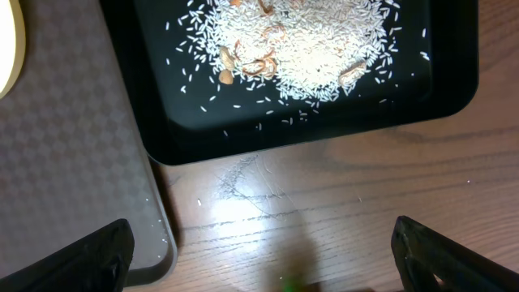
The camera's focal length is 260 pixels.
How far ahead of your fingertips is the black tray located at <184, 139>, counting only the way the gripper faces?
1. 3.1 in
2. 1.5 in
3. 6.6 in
3
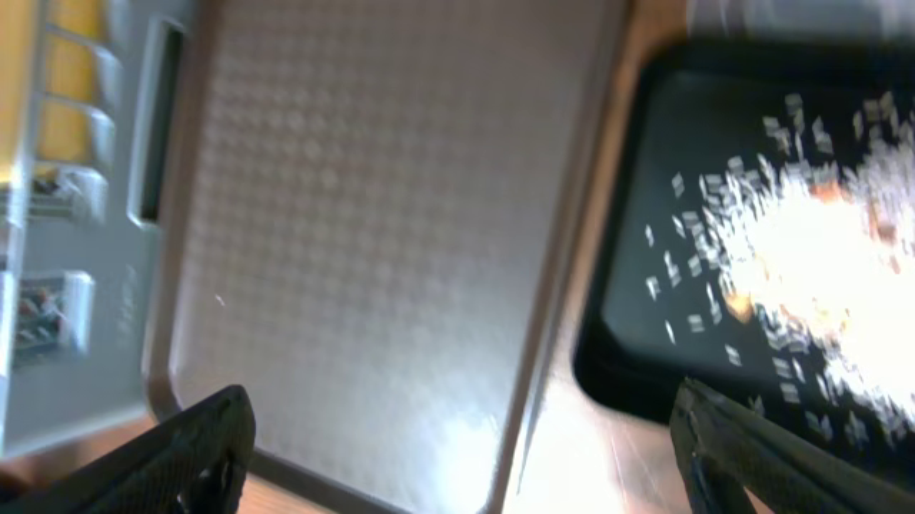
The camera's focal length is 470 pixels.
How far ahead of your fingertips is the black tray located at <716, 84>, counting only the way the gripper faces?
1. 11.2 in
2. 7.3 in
2
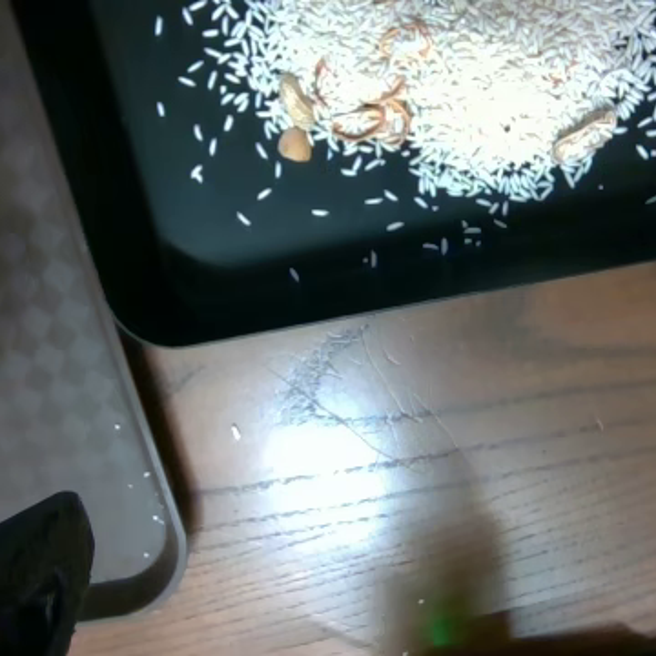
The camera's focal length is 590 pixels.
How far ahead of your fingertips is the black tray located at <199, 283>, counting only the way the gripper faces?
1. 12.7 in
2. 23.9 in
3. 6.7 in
3
